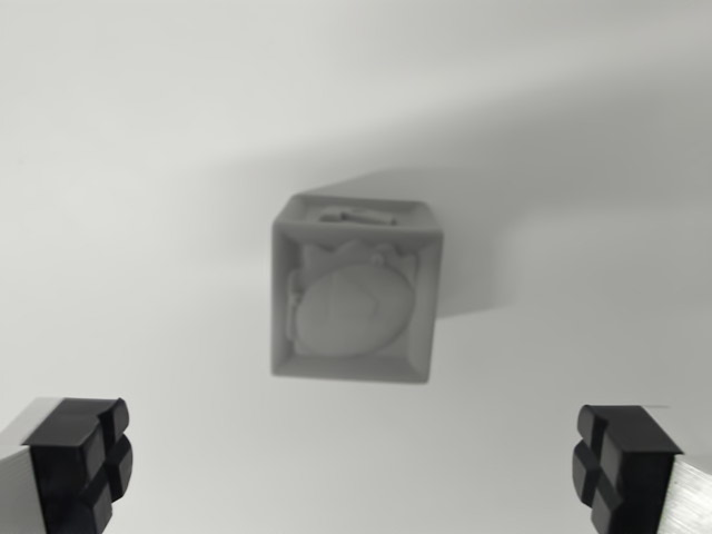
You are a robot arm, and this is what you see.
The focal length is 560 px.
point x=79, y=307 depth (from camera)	237 mm.
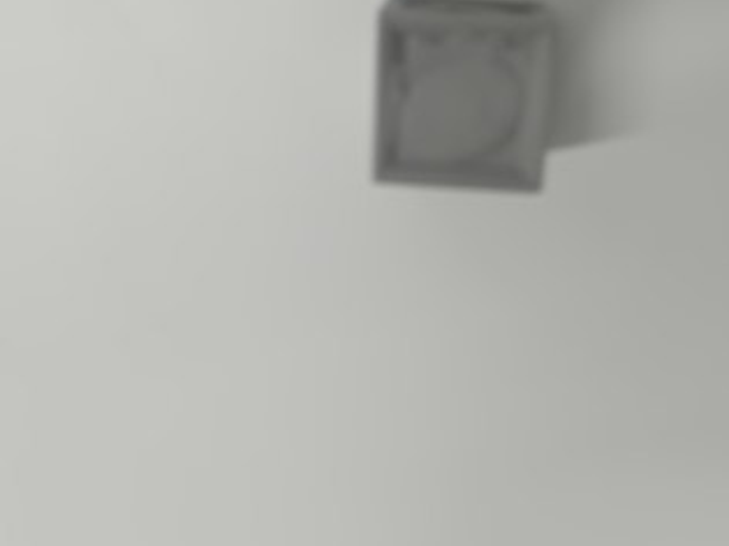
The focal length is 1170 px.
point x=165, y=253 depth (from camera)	432 mm.
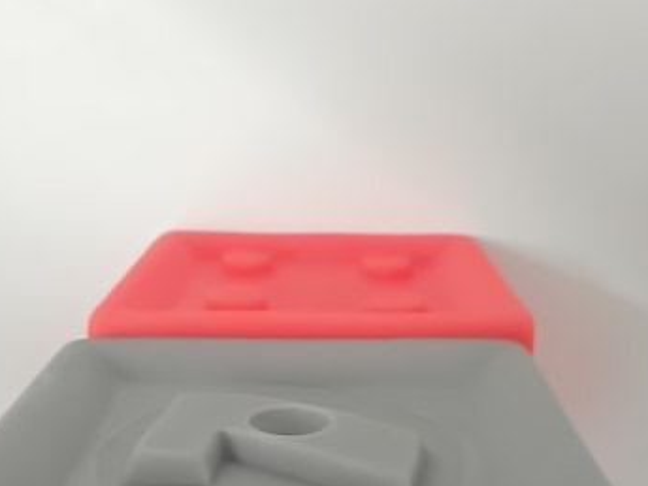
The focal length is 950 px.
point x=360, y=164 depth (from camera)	162 mm.
